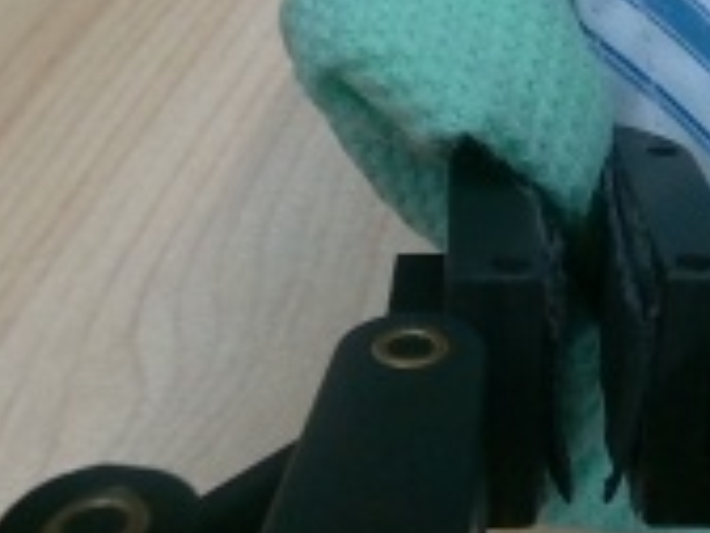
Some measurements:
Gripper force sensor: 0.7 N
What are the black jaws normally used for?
They are used to grasp and hold objects.
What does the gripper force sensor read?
0.7 N
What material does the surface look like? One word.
Wood
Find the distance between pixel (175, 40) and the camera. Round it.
Its depth is about 19 cm.
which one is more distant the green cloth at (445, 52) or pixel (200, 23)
My answer is pixel (200, 23).
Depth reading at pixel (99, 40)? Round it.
19 cm, roughly.
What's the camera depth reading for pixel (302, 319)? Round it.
Roughly 17 cm from the viewpoint.
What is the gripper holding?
A green cloth
